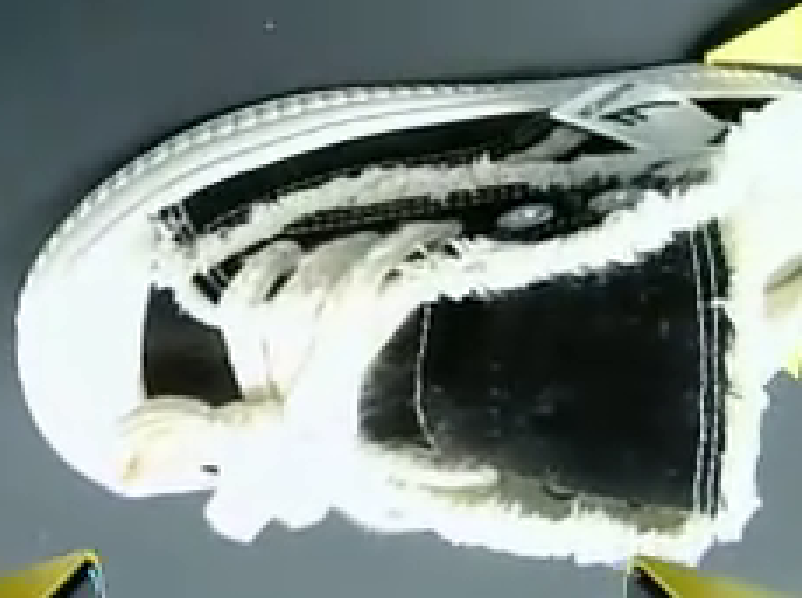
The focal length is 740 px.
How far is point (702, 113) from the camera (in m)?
0.163
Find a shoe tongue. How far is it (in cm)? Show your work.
Position in the image: (583, 386)
Endpoints: (382, 354), (725, 372)
Size in pixels = √((725 − 382)² + (372 − 354)²) = 343 px
Physical size ≈ 6.5 cm
Depth = focal length × physical size ÷ size in pixels = 740 × 6.5 ÷ 343 = 14.0 cm
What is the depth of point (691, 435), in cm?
12.5
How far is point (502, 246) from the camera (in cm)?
13.1
